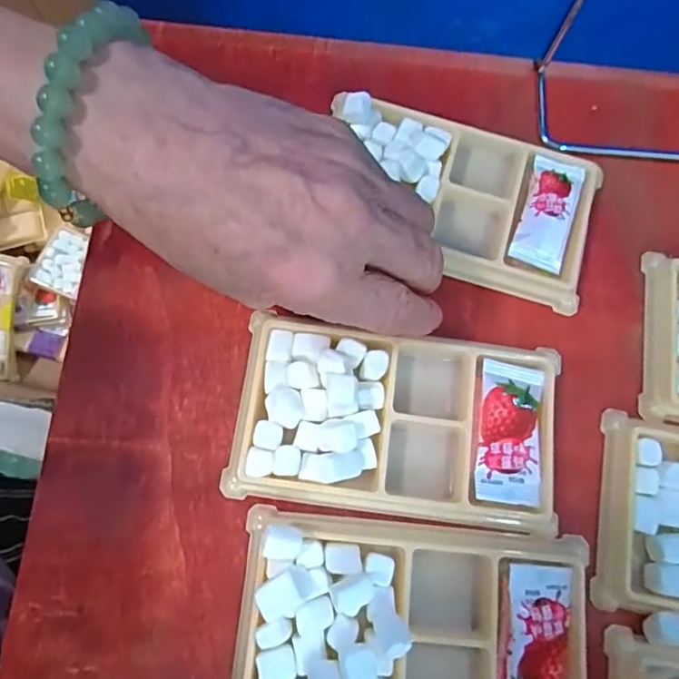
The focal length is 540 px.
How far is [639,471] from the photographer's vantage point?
22.6 centimetres

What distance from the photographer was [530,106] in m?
0.300

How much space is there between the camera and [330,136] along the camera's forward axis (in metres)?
0.184

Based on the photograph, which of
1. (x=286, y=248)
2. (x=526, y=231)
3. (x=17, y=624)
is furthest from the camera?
(x=526, y=231)

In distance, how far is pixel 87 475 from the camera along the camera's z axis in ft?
0.741

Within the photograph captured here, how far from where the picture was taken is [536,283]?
24.7 centimetres

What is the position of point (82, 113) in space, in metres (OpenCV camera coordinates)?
(-0.081, -0.071, 0.171)

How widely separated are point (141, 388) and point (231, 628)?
10.4cm

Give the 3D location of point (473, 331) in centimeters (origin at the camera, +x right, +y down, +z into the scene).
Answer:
(6.2, -0.4, 25.1)

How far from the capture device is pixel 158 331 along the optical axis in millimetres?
243

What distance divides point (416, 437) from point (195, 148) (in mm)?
144

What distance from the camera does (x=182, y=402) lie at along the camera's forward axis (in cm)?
23.5

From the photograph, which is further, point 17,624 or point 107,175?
point 17,624

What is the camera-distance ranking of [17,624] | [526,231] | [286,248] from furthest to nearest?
[526,231] > [17,624] > [286,248]

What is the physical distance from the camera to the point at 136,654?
0.685 feet

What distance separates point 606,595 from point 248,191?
0.206 metres

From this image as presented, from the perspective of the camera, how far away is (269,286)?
0.177 meters

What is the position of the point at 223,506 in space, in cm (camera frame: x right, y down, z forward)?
(-4.8, 6.9, 22.4)

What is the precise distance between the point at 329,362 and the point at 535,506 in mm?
102

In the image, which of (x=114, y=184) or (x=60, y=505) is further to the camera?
(x=60, y=505)

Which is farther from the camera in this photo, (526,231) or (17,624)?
(526,231)

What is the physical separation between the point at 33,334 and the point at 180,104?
1.695 ft

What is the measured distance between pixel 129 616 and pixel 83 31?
20.9cm
